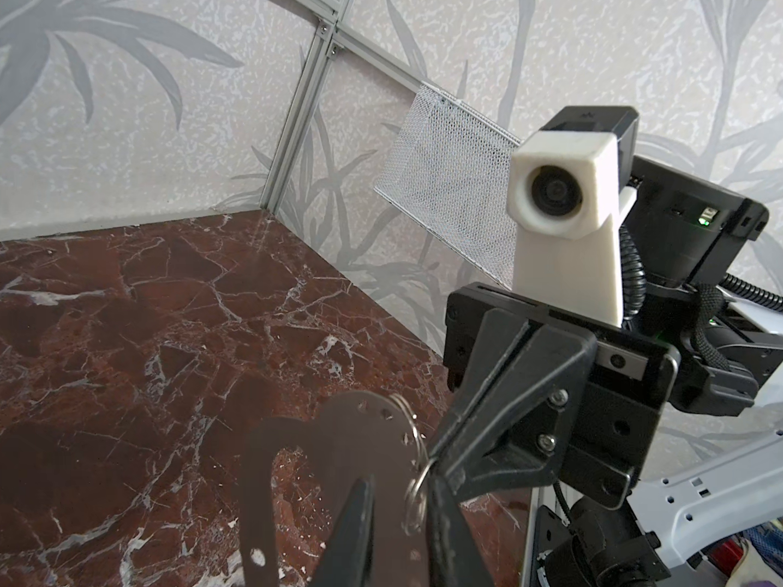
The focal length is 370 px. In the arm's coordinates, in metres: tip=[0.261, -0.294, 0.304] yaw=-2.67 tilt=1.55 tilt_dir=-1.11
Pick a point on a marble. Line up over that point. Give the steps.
Marble: pixel (88, 364)
Where the gripper would land: below the picture
Offset right in the picture ≈ -0.207 m
Offset up in the picture ≈ 0.243 m
Picture right, in the arm's axes = (cos(yaw), sin(yaw)) = (cos(-2.67), sin(-2.67)) = (-0.891, -0.454)
Picture up, in the arm's axes = (-sin(yaw), cos(yaw)) = (0.454, -0.891)
Move = offset right × picture right + offset up × picture up = -0.207 × (-0.891, -0.454) + 0.243 × (0.454, -0.891) = (0.295, -0.123) m
Goal = tip + move = (0.261, -0.294) + (0.295, -0.123) = (0.556, -0.417) m
Distance to move = √(0.295² + (-0.123)²) = 0.320 m
Already lined up (within 0.02 m)? 0.320 ≥ 0.02, so no
